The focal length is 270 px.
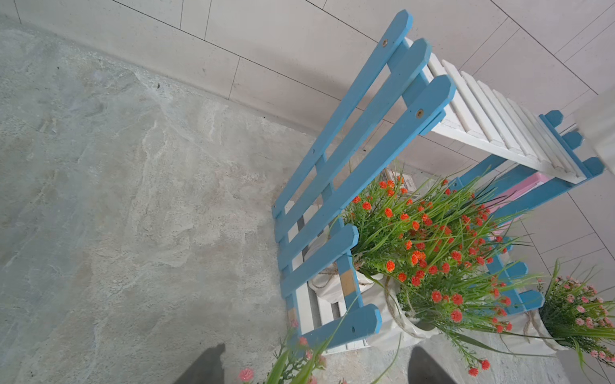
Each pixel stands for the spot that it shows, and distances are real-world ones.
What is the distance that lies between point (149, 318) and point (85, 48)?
1.312 feet

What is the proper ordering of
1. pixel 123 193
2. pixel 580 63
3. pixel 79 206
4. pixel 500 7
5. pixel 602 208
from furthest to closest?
pixel 602 208
pixel 580 63
pixel 500 7
pixel 123 193
pixel 79 206

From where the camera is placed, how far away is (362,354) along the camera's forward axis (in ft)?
1.194

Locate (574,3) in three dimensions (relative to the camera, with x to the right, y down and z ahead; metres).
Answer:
(0.442, -0.292, 0.436)

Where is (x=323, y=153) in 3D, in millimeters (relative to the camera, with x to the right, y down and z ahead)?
(19, -42, 317)

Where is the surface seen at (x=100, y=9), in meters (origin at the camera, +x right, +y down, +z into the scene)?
(-0.303, -0.252, 0.416)

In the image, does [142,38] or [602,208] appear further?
[602,208]

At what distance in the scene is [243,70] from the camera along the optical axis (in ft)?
1.632

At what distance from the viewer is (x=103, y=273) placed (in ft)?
0.945

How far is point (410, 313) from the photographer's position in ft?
1.009

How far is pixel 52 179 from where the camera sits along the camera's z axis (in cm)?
31.5

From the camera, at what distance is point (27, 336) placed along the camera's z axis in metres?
0.240

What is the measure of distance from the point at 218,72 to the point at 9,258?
1.211ft

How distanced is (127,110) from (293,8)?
0.939ft

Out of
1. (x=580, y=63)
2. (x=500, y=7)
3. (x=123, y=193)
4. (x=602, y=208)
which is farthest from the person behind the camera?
(x=602, y=208)

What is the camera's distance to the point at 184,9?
42.2 cm

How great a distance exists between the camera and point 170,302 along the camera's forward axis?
11.80 inches

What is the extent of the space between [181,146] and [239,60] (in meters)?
0.182

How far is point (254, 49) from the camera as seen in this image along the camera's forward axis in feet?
1.542

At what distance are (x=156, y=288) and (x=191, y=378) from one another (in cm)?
26.7

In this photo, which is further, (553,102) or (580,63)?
(553,102)

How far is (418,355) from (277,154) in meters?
0.434

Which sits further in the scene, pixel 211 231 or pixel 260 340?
pixel 211 231
